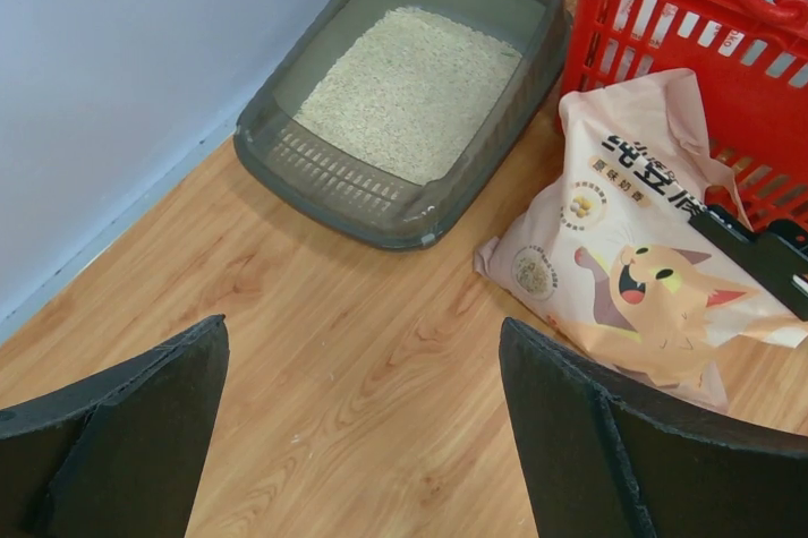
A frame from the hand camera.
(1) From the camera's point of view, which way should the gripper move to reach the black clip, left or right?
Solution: Right
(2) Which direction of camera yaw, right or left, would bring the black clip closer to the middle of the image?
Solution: Right
